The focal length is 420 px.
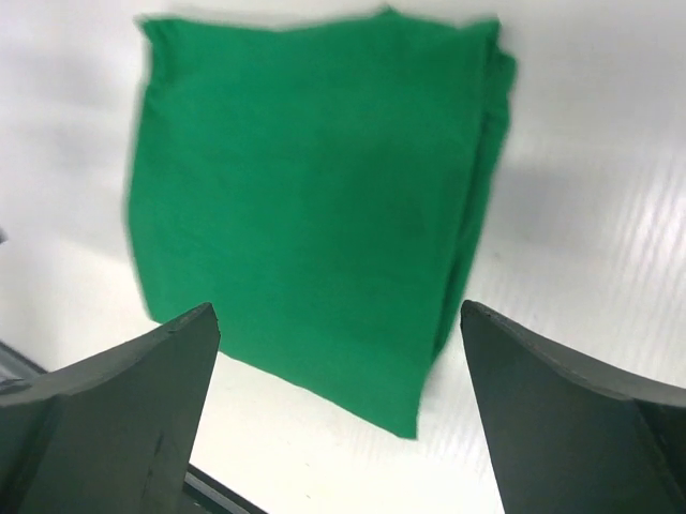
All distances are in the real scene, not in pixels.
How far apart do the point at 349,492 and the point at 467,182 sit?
235 mm

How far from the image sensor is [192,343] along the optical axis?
12.3 cm

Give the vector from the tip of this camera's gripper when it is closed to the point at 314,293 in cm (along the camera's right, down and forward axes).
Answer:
(-1.7, 0.4, 12.5)

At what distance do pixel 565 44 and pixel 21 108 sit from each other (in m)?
0.463

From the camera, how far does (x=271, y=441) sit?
1.083 ft

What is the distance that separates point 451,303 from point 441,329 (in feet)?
0.057

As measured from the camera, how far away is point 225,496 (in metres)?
0.368

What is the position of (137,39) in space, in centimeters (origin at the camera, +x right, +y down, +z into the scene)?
(-15.7, -17.0, 31.8)

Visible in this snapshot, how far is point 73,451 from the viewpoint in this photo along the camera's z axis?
0.226 feet

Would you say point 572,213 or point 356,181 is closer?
point 572,213

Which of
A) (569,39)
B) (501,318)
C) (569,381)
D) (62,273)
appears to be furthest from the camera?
(62,273)

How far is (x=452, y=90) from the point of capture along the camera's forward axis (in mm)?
214

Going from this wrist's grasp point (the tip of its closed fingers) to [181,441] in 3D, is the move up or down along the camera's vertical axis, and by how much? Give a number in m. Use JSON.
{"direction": "down", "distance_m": 0.032}

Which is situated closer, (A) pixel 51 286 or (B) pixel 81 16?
(B) pixel 81 16

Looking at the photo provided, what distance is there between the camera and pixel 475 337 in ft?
0.441

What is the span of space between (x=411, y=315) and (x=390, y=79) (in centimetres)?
13.4

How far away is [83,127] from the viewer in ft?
1.194

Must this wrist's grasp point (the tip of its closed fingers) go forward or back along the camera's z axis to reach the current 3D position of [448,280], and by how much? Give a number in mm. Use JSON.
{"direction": "forward", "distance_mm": 80}

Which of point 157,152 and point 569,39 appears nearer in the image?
point 569,39

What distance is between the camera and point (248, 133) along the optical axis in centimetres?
28.1

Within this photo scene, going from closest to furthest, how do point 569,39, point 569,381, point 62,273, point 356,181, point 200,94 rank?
1. point 569,381
2. point 569,39
3. point 356,181
4. point 200,94
5. point 62,273

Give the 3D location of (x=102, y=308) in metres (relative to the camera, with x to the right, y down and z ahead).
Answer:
(-0.231, 0.046, 0.400)

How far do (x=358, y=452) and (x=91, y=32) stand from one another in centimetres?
39.0

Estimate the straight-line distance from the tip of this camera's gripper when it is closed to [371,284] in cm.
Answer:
11.0

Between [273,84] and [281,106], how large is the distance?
1.5 centimetres

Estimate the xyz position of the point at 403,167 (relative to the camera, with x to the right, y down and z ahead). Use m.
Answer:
(0.034, -0.052, 0.234)

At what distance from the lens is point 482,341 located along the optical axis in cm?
12.7
